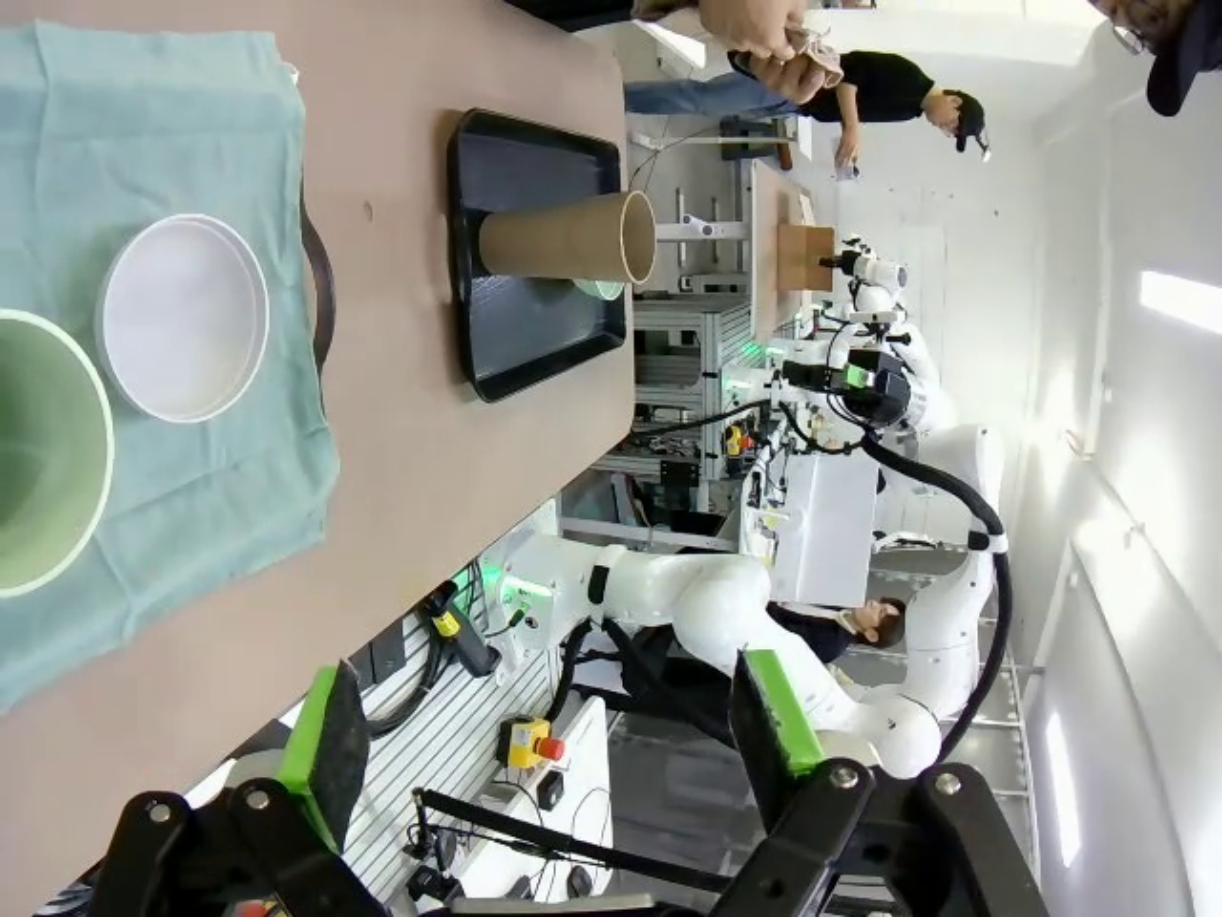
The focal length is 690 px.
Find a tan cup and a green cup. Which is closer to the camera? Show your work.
Tan cup: at (596, 237), depth: about 58.7 cm
Green cup: at (58, 428), depth: about 20.2 cm
Comparison: 20.2 < 58.7
Closer: green cup
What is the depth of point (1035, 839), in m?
3.068
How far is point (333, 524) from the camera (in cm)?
52.7
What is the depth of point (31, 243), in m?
0.264
